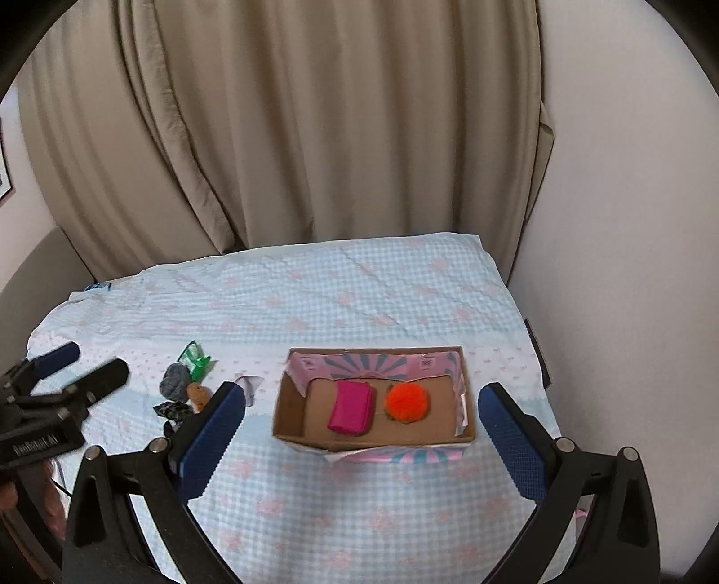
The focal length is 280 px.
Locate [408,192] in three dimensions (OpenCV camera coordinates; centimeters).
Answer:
(15.0, -35.4, 79.5)

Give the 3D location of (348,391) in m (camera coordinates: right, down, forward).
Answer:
(-0.020, 0.151, 0.480)

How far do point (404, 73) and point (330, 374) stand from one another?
0.76 meters

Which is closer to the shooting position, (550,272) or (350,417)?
(350,417)

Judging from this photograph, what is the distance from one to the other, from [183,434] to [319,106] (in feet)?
2.58

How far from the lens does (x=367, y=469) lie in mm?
417

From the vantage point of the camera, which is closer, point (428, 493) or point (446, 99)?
point (428, 493)

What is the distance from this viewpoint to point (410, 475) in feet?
1.31

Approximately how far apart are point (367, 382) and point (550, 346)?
545mm

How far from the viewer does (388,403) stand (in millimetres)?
455

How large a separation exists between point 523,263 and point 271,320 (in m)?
0.80

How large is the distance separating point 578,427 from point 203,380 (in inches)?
36.72

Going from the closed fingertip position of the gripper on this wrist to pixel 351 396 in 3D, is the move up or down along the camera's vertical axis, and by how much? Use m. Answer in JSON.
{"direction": "down", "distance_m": 0.123}

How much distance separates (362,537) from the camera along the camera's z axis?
0.33 metres

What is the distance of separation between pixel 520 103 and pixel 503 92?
5.8 cm

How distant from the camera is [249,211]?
807 millimetres

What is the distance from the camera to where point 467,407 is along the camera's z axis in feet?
1.26

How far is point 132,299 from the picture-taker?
31.95 inches

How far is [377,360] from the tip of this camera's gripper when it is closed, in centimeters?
36.0

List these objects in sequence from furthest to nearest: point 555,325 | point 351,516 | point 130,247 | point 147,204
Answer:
point 130,247, point 147,204, point 555,325, point 351,516

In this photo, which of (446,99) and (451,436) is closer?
(451,436)

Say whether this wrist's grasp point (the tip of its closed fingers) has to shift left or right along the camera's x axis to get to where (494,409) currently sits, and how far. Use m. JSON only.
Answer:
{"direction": "right", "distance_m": 0.051}

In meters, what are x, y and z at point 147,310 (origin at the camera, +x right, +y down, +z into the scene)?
(-0.756, 0.012, 0.765)

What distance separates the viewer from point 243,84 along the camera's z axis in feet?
1.65

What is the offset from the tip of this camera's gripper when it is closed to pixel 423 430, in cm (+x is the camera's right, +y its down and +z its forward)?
(11.1, 18.4, 31.9)

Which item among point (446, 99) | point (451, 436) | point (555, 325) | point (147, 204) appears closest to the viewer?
point (451, 436)

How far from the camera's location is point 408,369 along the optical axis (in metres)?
0.49
